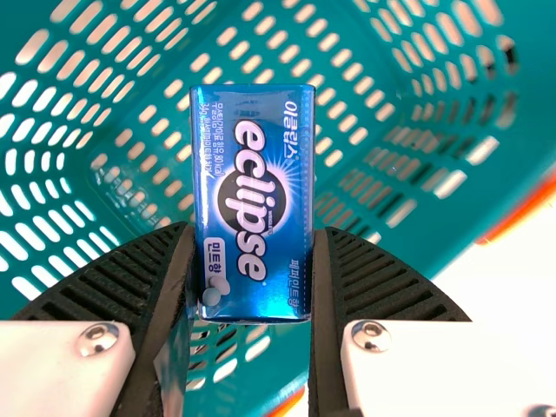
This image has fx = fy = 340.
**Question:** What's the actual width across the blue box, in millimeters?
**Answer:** 38 millimeters.

